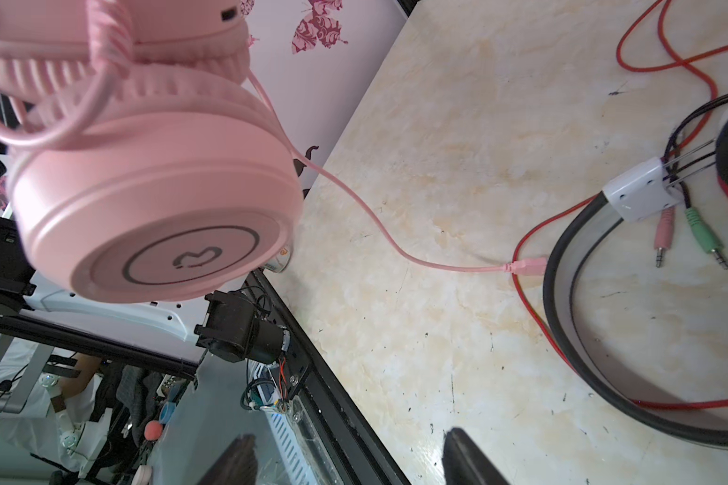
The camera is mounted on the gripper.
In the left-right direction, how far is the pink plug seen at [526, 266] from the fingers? right 17.5 cm
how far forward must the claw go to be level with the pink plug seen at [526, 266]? around 20.7 cm
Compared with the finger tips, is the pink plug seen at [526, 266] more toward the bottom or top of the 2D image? top
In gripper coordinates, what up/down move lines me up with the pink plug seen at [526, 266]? down 4.9 cm
